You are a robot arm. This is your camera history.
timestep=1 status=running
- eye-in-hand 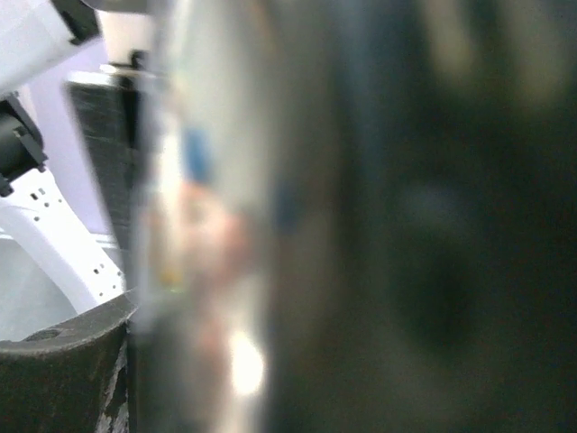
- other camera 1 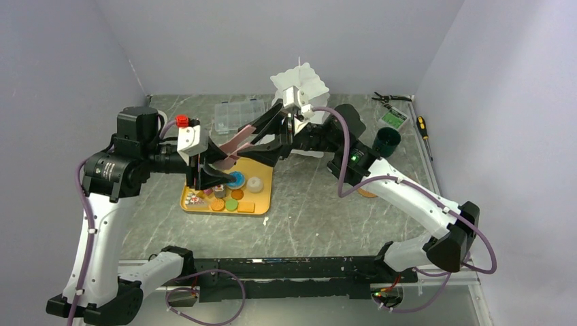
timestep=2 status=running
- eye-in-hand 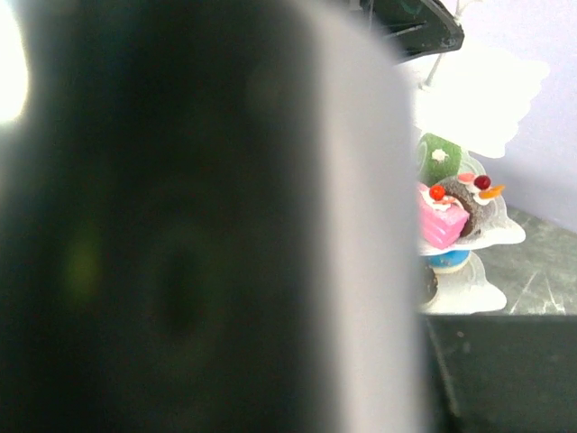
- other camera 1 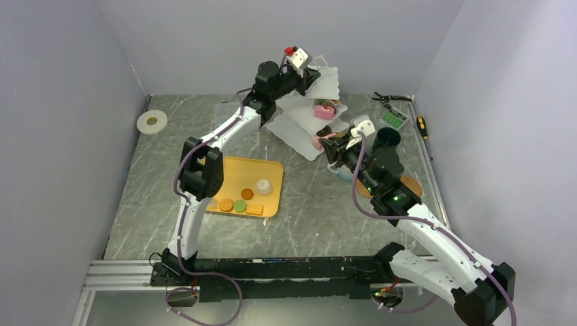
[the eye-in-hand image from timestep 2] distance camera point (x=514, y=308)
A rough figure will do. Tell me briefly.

48 cm, roughly.

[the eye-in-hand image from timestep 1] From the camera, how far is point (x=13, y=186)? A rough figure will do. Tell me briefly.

I'd estimate 37 cm.

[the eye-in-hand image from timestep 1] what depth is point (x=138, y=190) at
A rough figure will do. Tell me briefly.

Close to 18 cm.

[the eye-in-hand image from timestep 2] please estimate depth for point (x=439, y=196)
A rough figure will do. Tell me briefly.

It's about 35 cm away.

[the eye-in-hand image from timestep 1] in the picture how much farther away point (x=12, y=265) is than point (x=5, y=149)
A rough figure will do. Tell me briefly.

About 33 cm.

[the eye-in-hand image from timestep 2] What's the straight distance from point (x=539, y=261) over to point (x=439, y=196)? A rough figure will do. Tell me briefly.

Around 28 cm, point to point.

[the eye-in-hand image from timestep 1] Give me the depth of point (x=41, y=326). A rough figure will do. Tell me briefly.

Close to 61 cm.

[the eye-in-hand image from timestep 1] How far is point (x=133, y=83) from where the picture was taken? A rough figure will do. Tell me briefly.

I'd estimate 17 cm.

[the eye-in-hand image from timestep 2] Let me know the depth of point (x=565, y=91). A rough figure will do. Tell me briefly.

Point (x=565, y=91) sits about 47 cm away.

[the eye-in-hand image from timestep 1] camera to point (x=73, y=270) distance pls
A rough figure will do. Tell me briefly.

It's roughly 42 cm from the lens.

